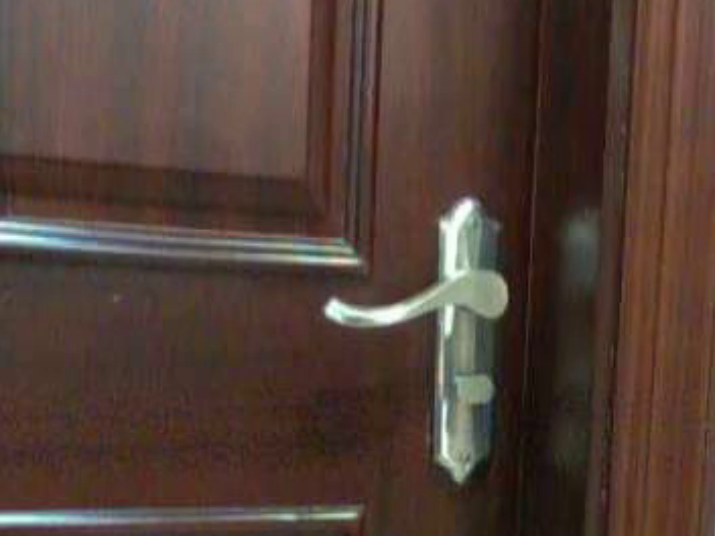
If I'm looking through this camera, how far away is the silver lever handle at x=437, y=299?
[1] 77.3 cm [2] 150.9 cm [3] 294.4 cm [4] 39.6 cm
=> 4
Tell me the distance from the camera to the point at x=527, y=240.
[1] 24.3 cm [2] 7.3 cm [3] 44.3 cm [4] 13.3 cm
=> 3
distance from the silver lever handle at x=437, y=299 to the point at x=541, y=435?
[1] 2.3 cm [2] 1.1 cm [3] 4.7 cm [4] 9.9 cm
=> 4
